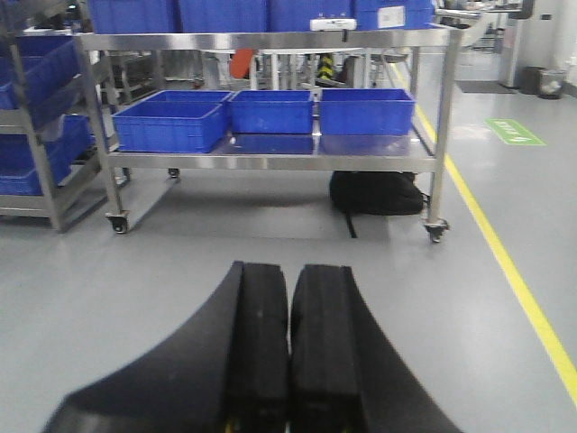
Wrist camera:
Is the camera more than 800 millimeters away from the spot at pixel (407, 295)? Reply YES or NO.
YES
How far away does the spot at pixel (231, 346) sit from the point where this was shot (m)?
0.080 meters
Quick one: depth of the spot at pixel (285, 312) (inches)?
3.9 inches
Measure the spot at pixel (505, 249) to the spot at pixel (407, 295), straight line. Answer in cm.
58.1 centimeters
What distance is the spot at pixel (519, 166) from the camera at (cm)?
277.2 centimeters
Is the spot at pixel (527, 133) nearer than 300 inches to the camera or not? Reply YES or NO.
YES
